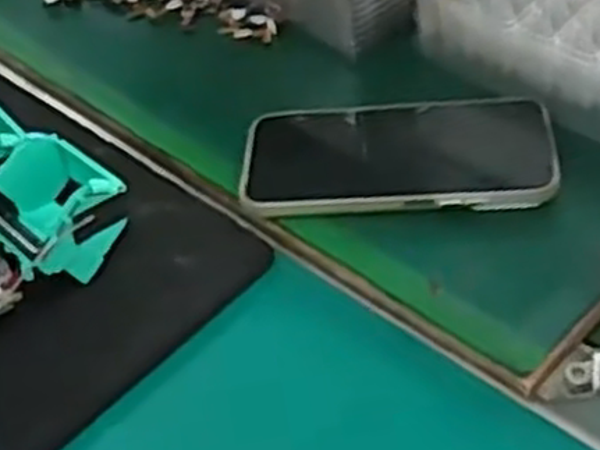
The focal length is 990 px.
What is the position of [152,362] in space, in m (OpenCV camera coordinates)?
(-0.069, 0.065, 0.477)

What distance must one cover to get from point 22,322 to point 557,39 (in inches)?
12.45

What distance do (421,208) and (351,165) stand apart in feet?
0.491

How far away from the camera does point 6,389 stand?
1.522 ft

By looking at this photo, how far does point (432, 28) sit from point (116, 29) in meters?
0.215

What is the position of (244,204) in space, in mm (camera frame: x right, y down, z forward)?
(-29, -11, 520)

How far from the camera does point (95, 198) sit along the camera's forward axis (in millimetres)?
484

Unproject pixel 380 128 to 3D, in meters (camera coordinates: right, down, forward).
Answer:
(0.053, -0.062, 0.637)

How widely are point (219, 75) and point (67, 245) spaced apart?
7.06 inches

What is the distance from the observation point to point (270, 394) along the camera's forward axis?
449 mm

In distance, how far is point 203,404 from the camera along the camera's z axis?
450 mm

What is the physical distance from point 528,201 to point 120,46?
29.4cm

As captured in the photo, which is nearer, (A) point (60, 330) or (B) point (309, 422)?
(B) point (309, 422)

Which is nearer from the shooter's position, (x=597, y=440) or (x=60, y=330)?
(x=597, y=440)

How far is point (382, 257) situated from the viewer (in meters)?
0.481

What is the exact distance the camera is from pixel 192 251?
1.687 ft

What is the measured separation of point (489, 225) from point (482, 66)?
126 mm

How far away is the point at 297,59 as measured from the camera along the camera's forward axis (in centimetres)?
62.4

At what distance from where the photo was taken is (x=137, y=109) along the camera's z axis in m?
0.596

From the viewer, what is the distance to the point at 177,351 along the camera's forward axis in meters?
0.478
